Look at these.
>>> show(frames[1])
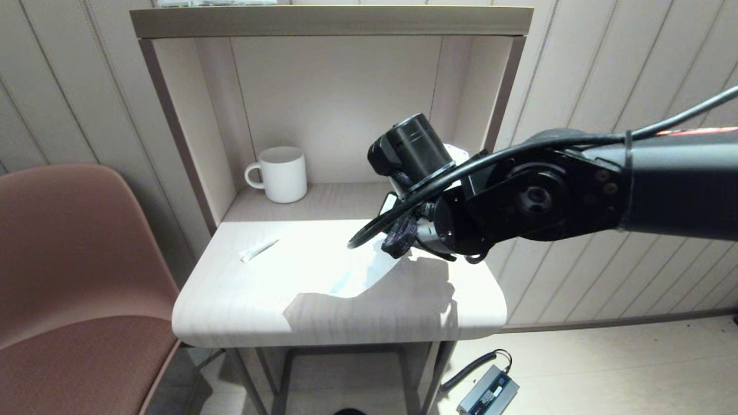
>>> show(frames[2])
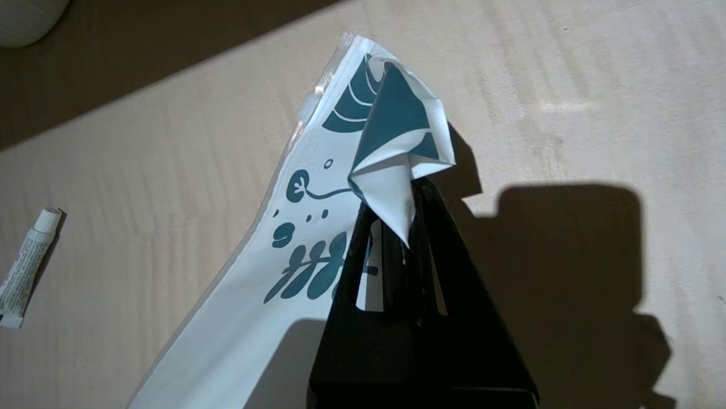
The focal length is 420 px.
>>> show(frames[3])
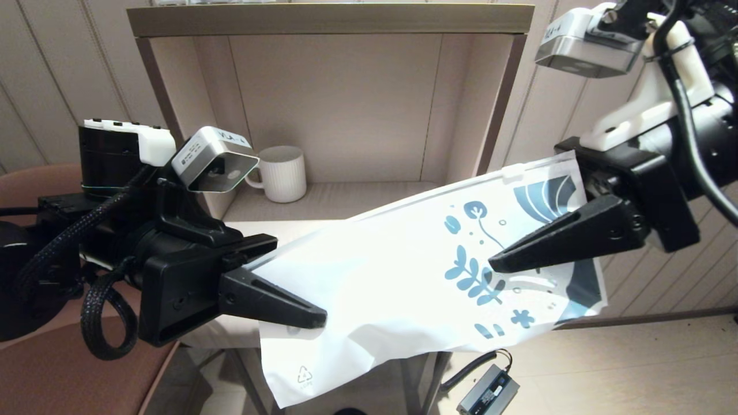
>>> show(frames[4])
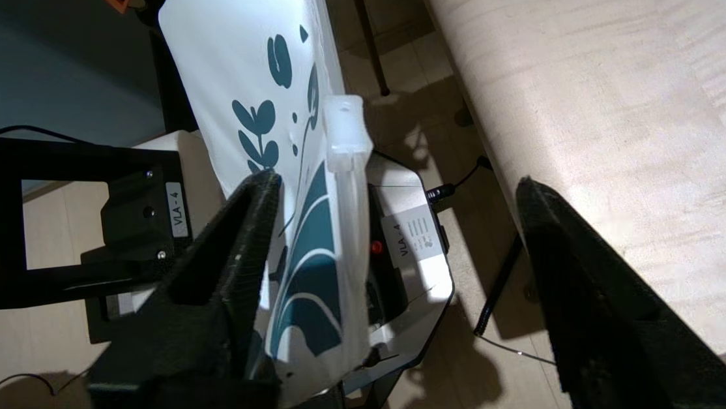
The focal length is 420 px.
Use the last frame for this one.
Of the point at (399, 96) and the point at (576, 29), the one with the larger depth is the point at (399, 96).
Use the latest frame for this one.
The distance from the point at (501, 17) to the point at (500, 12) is 0.5 cm.
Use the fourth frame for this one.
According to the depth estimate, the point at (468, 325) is 95.7 cm from the camera.
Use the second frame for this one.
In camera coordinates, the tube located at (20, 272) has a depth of 25.6 cm.
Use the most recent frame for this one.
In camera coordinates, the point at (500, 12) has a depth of 32.1 cm.
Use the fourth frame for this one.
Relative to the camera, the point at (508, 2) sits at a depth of 32.0 cm.
